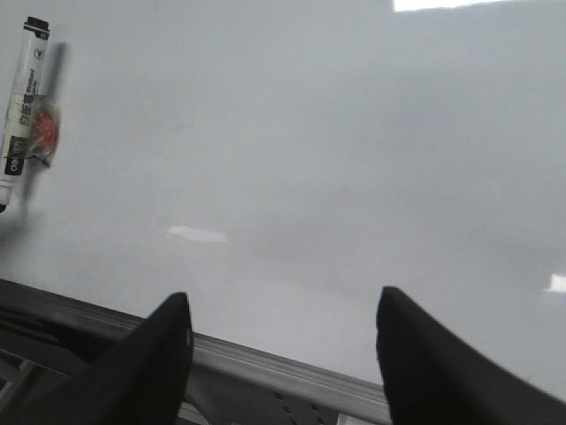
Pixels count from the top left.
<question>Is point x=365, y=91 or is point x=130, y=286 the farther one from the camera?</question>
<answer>point x=130, y=286</answer>
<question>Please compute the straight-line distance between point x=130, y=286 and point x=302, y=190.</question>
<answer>0.142 m</answer>
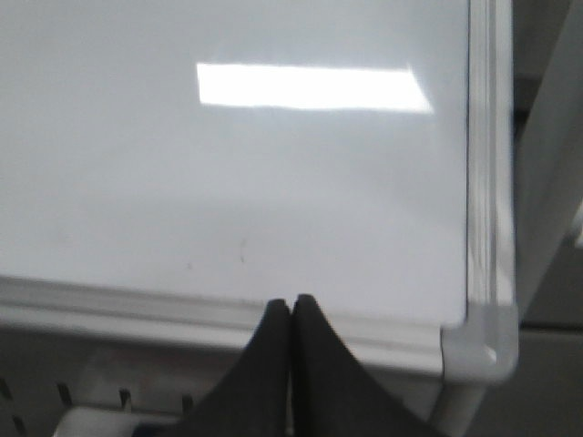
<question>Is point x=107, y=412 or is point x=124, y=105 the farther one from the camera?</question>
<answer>point x=107, y=412</answer>
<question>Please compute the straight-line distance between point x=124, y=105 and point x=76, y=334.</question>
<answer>0.104 m</answer>
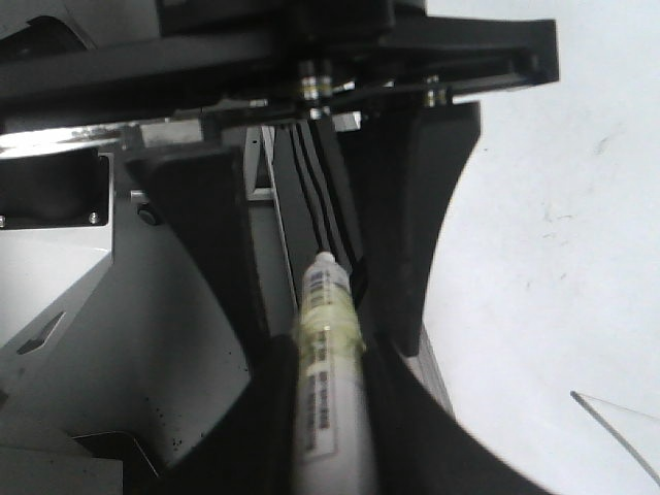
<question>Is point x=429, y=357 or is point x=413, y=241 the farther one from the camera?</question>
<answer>point x=429, y=357</answer>
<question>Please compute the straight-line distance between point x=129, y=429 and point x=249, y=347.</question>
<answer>1.236 m</answer>
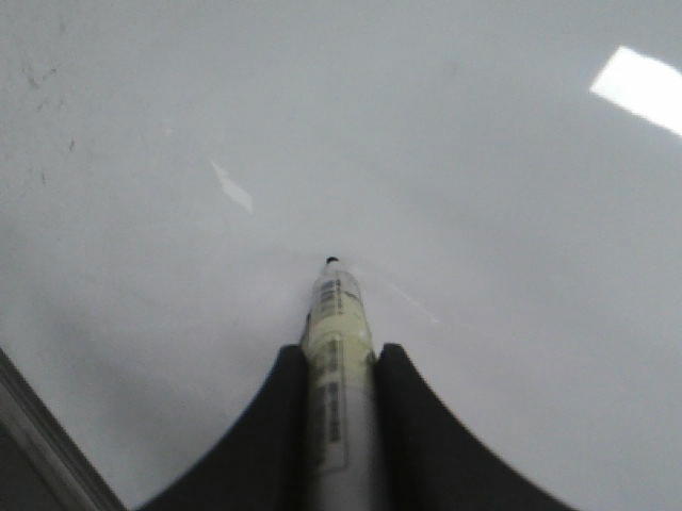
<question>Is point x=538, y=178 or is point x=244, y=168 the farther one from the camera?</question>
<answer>point x=244, y=168</answer>
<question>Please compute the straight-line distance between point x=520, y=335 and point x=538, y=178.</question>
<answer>0.052 m</answer>
